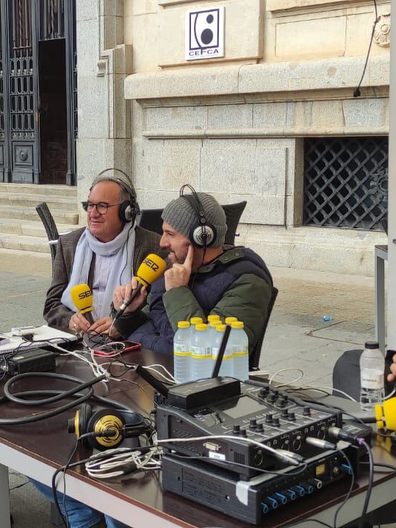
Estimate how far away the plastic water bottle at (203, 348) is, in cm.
279.3
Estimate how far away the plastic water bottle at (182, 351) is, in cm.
288.5
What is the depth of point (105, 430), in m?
2.258
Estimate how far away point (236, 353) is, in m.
2.809
